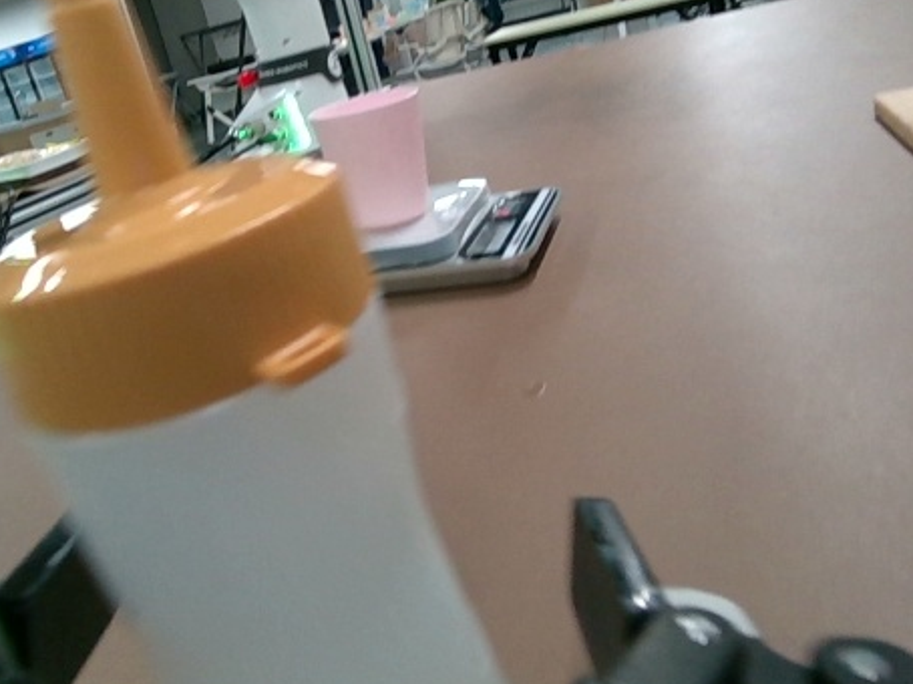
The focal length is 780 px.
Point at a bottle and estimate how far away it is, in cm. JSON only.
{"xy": [242, 491], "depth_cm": 9.1}
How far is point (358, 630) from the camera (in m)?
0.100
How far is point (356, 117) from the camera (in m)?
0.502
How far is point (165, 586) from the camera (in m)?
0.097
